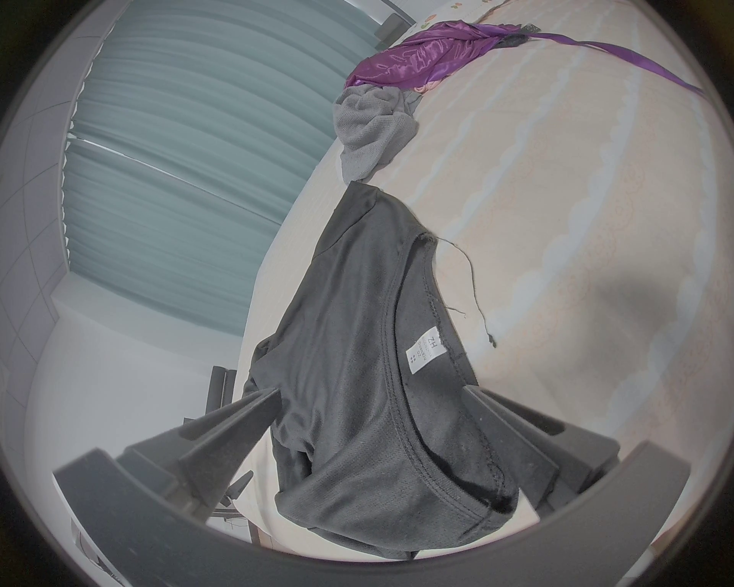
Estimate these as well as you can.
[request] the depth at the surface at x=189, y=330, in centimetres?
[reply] 185.6
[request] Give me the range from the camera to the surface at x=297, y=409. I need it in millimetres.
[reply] 219
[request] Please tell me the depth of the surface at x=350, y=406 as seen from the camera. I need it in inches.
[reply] 6.0
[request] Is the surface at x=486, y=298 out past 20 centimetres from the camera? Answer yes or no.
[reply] no
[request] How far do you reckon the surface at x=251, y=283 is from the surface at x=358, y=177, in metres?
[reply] 1.922
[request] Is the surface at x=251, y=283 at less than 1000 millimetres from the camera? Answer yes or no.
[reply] no
